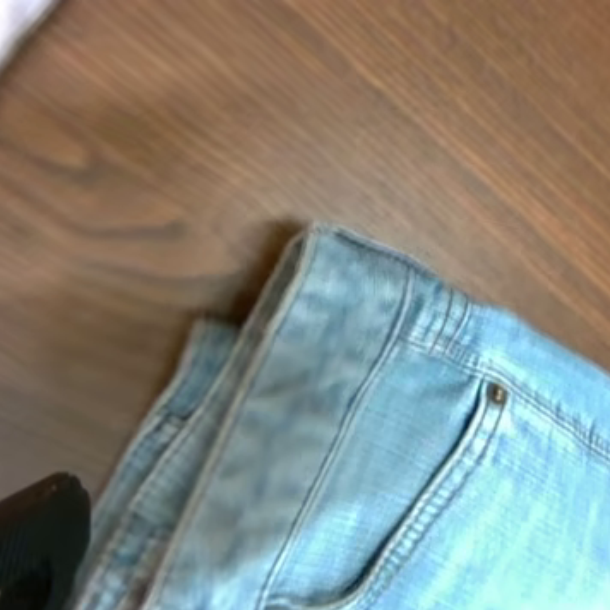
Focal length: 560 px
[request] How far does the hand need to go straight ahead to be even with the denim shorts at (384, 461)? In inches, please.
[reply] 3.6
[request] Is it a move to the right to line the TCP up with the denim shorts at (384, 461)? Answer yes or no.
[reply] Yes.
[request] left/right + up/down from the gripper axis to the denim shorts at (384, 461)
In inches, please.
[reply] right 0.4, down 2.7
